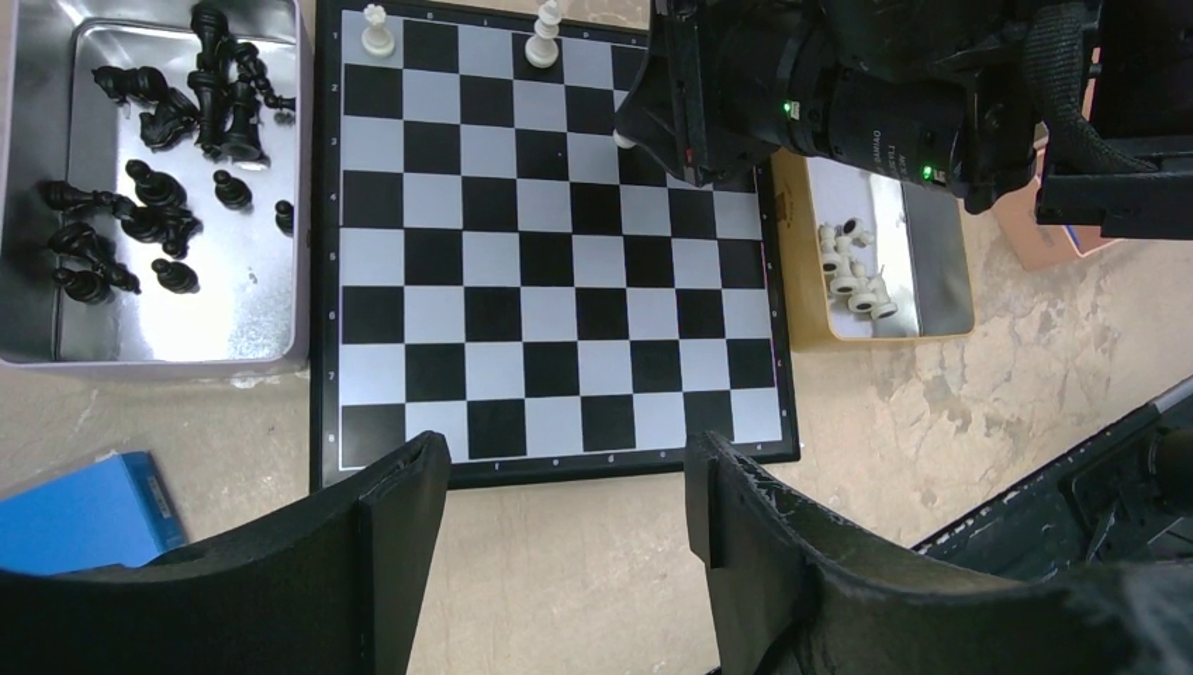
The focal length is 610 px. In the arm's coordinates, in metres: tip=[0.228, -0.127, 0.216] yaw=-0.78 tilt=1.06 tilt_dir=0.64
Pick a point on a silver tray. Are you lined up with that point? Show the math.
Silver tray: at (211, 317)
Where the gripper would land if it went straight down: (495, 458)
Offset right in the picture: about -0.147 m
Offset up in the picture: about 0.070 m
Picture right, in the arm's axes = (cos(yaw), sin(yaw)) = (cos(-0.78), sin(-0.78)) = (0.711, -0.703)
Picture up, in the arm's axes = (-sin(yaw), cos(yaw)) = (0.703, 0.711)
Move = offset right * picture right + offset up * picture up = -0.147 * (0.711, -0.703) + 0.070 * (0.703, 0.711) = (-0.055, 0.153) m
Goal = tip + move = (0.228, -0.127) + (-0.055, 0.153) = (0.173, 0.026) m
Length of the move = sqrt((-0.055)^2 + 0.153^2) = 0.163 m
Lined up (within 0.02 m)? 0.163 >= 0.02, so no
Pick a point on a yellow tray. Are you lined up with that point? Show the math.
Yellow tray: at (802, 303)
Where the gripper would land if it went straight down: (495, 458)
Offset right in the picture: about 0.185 m
Offset up in the picture: about 0.097 m
Picture right, in the arm's axes = (cos(yaw), sin(yaw)) = (cos(-0.78), sin(-0.78)) = (0.711, -0.703)
Picture up, in the arm's axes = (-sin(yaw), cos(yaw)) = (0.703, 0.711)
Move = offset right * picture right + offset up * picture up = 0.185 * (0.711, -0.703) + 0.097 * (0.703, 0.711) = (0.200, -0.061) m
Goal = tip + move = (0.228, -0.127) + (0.200, -0.061) = (0.428, -0.188) m
Length of the move = sqrt(0.200^2 + (-0.061)^2) = 0.209 m
Lined up (within 0.02 m)? 0.209 >= 0.02, so no
